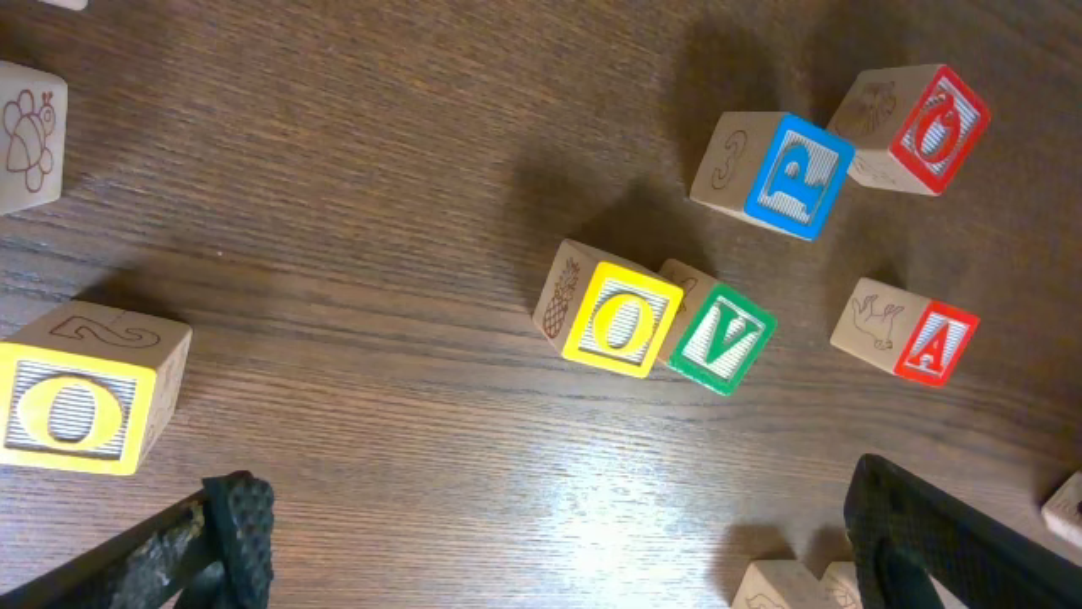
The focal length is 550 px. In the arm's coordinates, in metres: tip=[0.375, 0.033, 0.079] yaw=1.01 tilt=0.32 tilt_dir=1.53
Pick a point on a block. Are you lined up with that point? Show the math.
Block: pixel (92, 362)
Going straight down, the gripper lands at: (463, 329)
Gap right in the picture ≈ -0.088 m
Gap up in the picture ≈ 0.011 m, ignoring height (the point only appears below the landing spot because of the viewpoint)
Picture right, in the arm's axes = (cos(yaw), sin(yaw)) = (cos(1.01), sin(1.01)) = (0.532, 0.847)
Picture up, in the arm's axes = (-sin(yaw), cos(yaw)) = (-0.847, 0.532)
Move = gap right × picture right + gap up × picture up = -0.088 × (0.532, 0.847) + 0.011 × (-0.847, 0.532) = (-0.056, -0.069) m
Target = tip + move = (0.375, 0.033) + (-0.056, -0.069) = (0.319, -0.036) m
Distance to move = √((-0.056)² + (-0.069)²) = 0.089 m
Lined up (within 0.02 m)? 0.089 ≥ 0.02, so no
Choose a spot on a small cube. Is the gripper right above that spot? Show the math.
Small cube: pixel (907, 332)
Going straight down, the gripper lands at: (463, 329)
Gap right in the picture ≈ 0.156 m
Gap up in the picture ≈ -0.006 m
Picture right, in the arm's axes = (cos(yaw), sin(yaw)) = (cos(1.01), sin(1.01)) = (0.532, 0.847)
Picture up, in the arm's axes = (-sin(yaw), cos(yaw)) = (-0.847, 0.532)
Move = gap right × picture right + gap up × picture up = 0.156 × (0.532, 0.847) + (-0.006) × (-0.847, 0.532) = (0.088, 0.129) m
Target = tip + move = (0.375, 0.033) + (0.088, 0.129) = (0.463, 0.162) m
Distance to move = √(0.088² + 0.129²) = 0.156 m
Lined up (within 0.02 m)? 0.156 ≥ 0.02, so no
